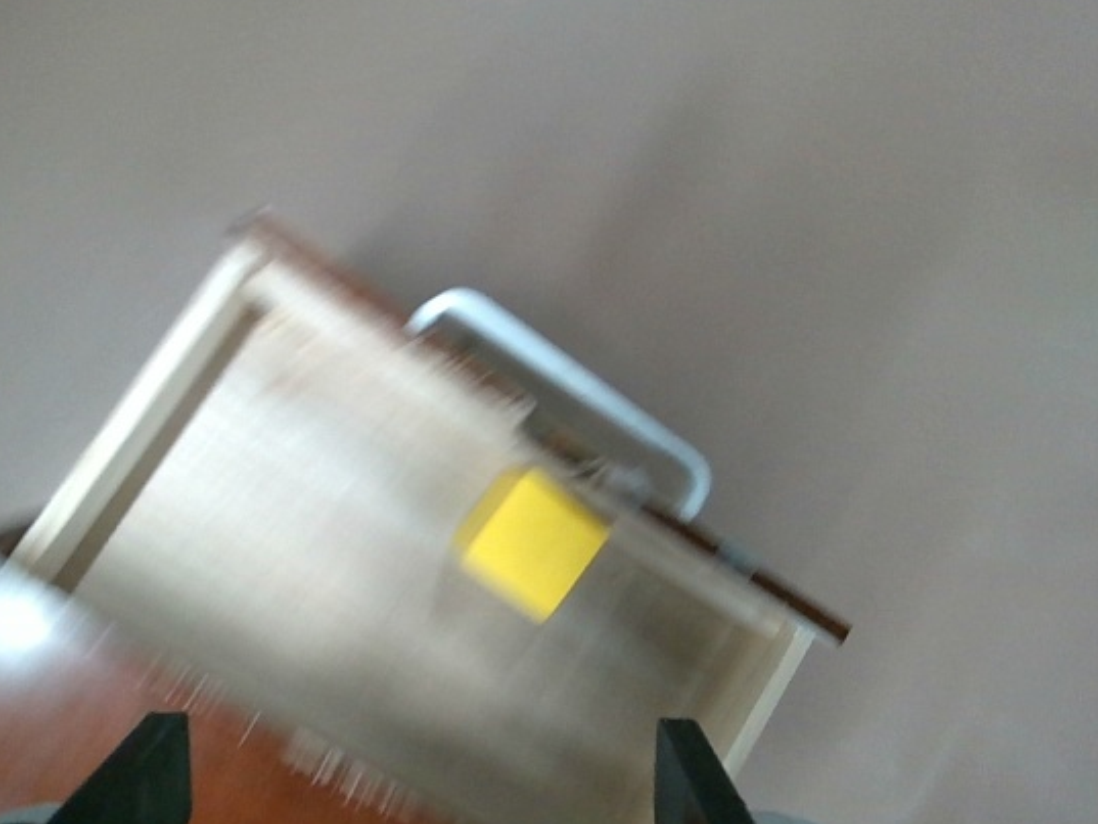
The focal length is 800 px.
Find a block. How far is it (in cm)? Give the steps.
Pixel: (530, 542)
Opposite edges: (479, 503), (579, 578)
Size in pixels = √((579 − 479)² + (578 − 503)²) = 125 px
Physical size ≈ 5.9 cm
Depth = focal length × physical size ÷ size in pixels = 800 × 5.9 ÷ 125 = 37.8 cm
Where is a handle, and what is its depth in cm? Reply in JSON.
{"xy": [575, 393], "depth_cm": 38.3}
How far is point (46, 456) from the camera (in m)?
0.476
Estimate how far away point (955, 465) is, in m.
0.575
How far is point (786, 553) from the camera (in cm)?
55.5
